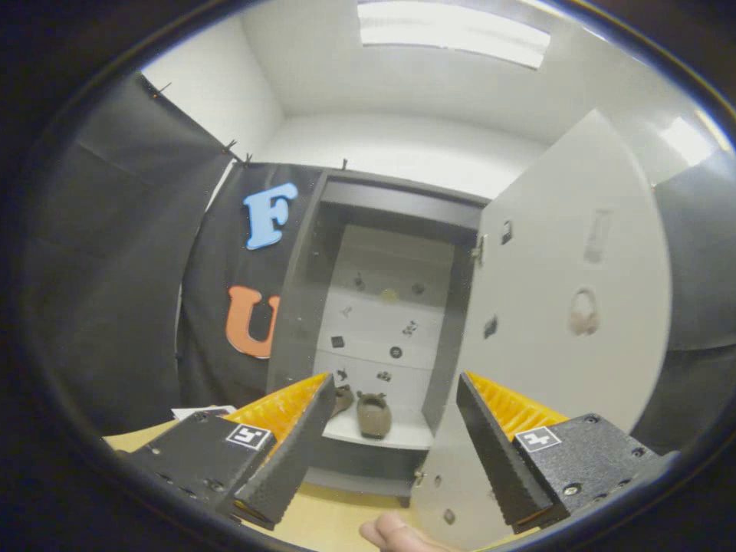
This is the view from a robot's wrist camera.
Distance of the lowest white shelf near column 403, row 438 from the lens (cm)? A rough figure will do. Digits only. 46
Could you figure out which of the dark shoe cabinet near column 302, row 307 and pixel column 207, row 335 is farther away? pixel column 207, row 335
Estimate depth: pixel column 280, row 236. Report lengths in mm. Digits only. 1011
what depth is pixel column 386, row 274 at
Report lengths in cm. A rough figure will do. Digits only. 75
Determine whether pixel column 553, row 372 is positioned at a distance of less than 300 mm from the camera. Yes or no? yes
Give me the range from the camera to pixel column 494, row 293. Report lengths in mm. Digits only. 373
